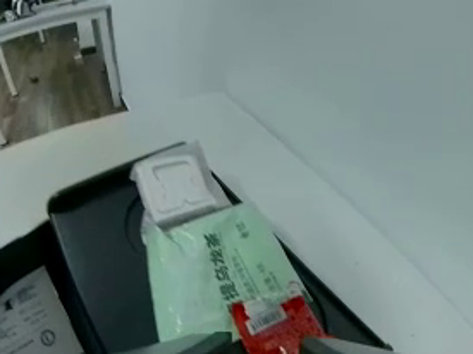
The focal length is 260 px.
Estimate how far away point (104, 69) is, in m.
2.19
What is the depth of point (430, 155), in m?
0.24
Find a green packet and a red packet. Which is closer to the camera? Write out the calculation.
Green packet: at (221, 258), depth ≈ 17.1 cm
Red packet: at (270, 329), depth ≈ 14.6 cm
Depths: 14.6 < 17.1
Closer: red packet
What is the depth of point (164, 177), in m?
0.19
